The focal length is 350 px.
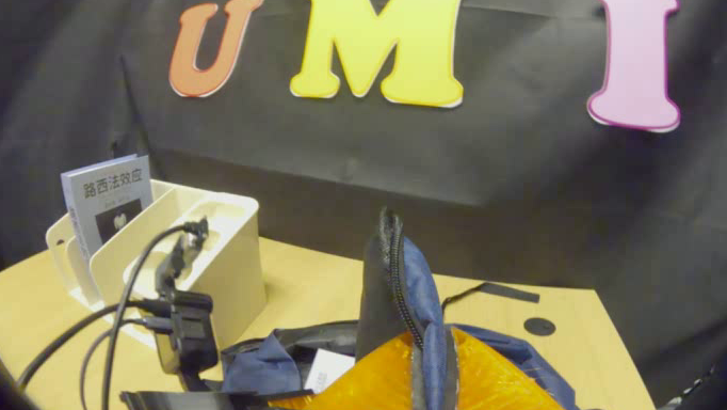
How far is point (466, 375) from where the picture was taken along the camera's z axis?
0.099 metres

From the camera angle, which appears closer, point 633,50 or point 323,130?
point 633,50

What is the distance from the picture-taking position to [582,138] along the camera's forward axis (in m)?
0.474

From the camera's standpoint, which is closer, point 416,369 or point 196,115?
point 416,369

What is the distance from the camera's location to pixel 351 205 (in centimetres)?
69.8

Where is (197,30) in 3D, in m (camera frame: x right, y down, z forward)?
(-0.456, -0.498, 0.732)

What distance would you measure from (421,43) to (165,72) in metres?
0.696

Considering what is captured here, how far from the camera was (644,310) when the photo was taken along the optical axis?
1.613ft

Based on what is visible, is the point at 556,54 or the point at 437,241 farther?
the point at 437,241

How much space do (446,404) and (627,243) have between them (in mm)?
594

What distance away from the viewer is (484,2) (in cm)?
49.1

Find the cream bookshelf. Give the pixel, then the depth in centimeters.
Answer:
(225, 259), 42.1 centimeters

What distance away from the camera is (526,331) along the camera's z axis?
483 millimetres

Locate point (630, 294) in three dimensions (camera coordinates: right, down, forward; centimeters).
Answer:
(49.5, 19.6, 50.3)

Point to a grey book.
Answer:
[108,201]

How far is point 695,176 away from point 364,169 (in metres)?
0.610

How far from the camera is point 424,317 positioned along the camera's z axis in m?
0.135

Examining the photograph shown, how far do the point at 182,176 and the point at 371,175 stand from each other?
0.566m

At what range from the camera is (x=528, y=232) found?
1.861ft
